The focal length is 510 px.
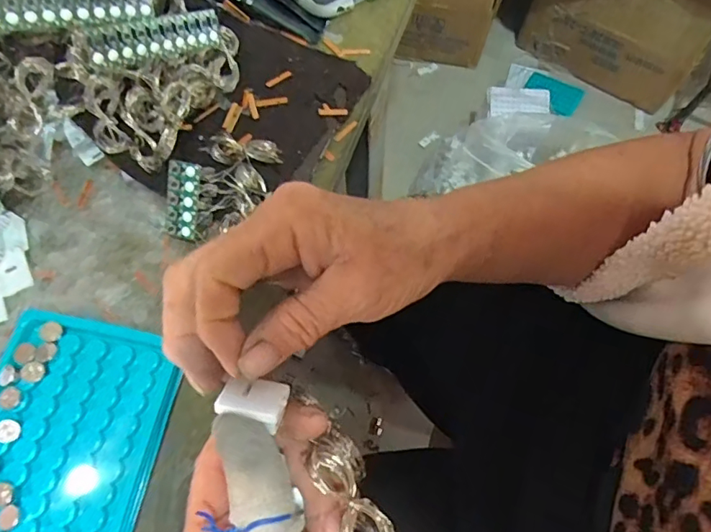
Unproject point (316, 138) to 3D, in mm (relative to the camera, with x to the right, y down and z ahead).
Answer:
(-27, -91, 364)

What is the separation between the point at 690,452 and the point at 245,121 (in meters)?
0.327

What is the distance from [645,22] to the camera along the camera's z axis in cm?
109.1

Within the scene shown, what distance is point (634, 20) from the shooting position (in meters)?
1.110

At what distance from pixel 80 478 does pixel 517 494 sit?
37.2 cm

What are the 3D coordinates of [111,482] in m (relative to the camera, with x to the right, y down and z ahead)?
(-0.126, 0.111, 0.264)

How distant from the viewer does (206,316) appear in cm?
20.5

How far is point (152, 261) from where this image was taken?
13.24 inches

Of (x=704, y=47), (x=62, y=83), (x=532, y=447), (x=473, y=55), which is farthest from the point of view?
(x=473, y=55)

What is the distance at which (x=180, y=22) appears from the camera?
1.070 feet

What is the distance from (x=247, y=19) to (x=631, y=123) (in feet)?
3.895

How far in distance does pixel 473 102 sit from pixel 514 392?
0.991m

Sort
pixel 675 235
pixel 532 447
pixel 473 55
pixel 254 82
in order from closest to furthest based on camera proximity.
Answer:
pixel 675 235, pixel 254 82, pixel 532 447, pixel 473 55

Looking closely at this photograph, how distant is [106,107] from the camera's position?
0.317m

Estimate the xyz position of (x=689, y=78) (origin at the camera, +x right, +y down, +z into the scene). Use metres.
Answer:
(0.756, -0.427, 1.162)

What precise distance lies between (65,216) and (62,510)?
0.610 ft

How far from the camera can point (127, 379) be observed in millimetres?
285

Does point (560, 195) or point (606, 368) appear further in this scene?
point (606, 368)

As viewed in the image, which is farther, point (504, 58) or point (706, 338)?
point (504, 58)

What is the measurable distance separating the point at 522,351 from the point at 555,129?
678 mm

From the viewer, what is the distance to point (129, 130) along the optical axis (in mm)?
325

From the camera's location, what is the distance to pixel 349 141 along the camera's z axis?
1.225 ft

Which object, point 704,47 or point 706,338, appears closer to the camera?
point 706,338
